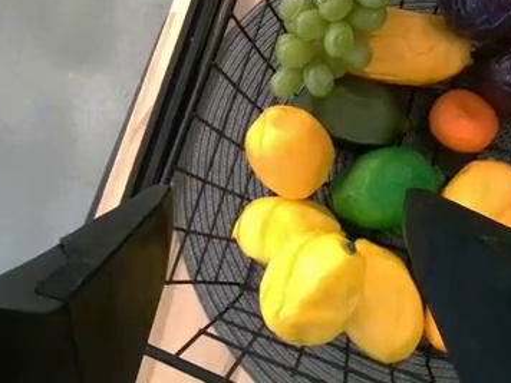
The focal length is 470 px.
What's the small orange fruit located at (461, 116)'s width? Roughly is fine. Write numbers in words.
four centimetres
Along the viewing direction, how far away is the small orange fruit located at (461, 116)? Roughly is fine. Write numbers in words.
thirty centimetres
